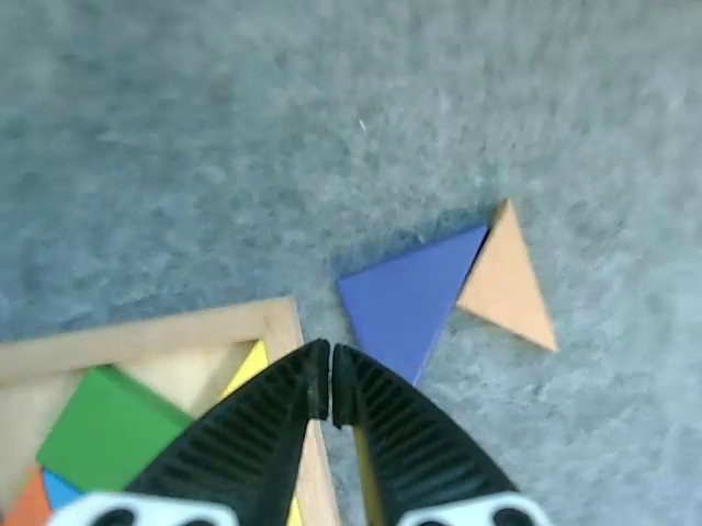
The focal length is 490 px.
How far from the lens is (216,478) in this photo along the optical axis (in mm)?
81

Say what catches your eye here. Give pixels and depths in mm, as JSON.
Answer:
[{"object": "blue triangle", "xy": [406, 297], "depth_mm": 144}]

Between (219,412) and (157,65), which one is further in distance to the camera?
(157,65)

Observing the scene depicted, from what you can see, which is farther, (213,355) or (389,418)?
(213,355)

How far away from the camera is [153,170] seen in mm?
154

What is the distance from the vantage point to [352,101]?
151mm

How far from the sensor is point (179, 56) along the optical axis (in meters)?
0.152

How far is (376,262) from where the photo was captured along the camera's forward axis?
6.03 inches

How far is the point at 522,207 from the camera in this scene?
15.1cm

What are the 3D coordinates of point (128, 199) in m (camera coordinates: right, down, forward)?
(-0.073, -0.020, 0.155)

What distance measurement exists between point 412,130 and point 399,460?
99mm

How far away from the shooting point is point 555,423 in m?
0.156

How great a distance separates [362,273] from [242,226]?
0.041m

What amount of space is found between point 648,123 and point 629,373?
7.6 cm

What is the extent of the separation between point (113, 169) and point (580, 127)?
0.471 feet

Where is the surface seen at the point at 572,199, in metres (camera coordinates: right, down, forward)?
(0.063, -0.019, 0.150)

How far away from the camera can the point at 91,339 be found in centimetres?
15.0

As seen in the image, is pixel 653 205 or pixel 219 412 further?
pixel 653 205
